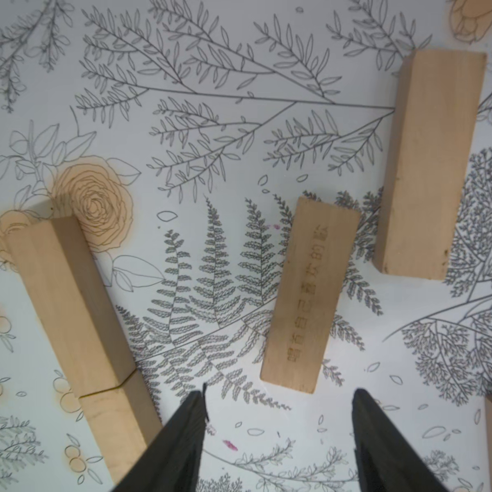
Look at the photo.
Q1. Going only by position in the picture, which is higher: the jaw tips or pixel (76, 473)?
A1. the jaw tips

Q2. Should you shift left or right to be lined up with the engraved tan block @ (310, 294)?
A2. right

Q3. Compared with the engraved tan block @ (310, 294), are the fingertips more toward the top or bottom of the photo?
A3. bottom

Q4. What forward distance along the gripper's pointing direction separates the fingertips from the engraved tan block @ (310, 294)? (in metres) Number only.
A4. 0.031

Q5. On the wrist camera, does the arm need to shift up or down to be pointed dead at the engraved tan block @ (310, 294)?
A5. up

